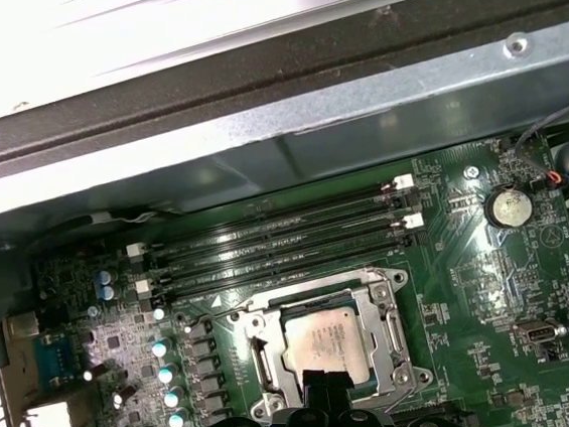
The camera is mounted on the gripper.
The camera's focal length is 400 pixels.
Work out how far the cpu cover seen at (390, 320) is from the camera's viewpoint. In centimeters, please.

21.0 cm from the camera.

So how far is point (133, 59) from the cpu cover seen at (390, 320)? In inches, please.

Roughly 9.1 in in a straight line.

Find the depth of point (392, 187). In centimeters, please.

21.0 cm from the camera.

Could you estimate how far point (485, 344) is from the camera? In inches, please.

It's roughly 8.3 in from the lens.

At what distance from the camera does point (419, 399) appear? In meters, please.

0.213 m from the camera.

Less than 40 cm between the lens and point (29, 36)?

Yep

